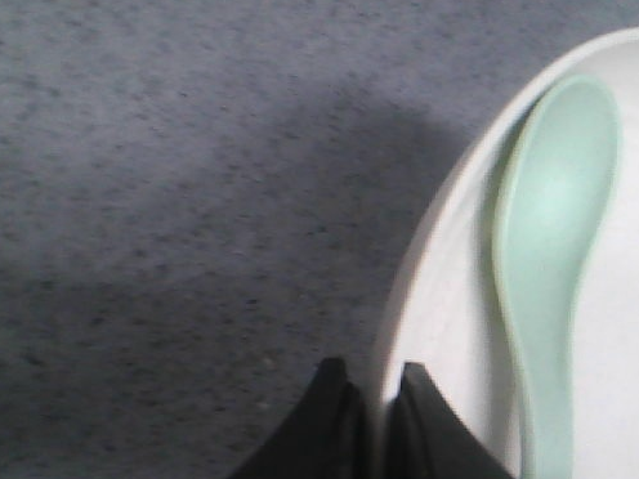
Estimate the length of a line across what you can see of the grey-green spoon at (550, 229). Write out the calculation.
True size ≈ 9.2 cm
Edges: (522, 434), (572, 78)
Apparent size = √((572 - 522)² + (434 - 78)²) = 359 px
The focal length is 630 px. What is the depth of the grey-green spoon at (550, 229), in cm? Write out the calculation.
Depth = focal length × true size / apparent size = 630 × 9.2 / 359 = 16.1 cm
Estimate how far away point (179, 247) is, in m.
0.238
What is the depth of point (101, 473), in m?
0.208
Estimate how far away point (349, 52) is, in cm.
31.3
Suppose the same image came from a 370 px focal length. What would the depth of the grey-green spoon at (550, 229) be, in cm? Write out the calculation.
Depth = focal length × true size / apparent size = 370 × 9.2 / 359 = 9.5 cm
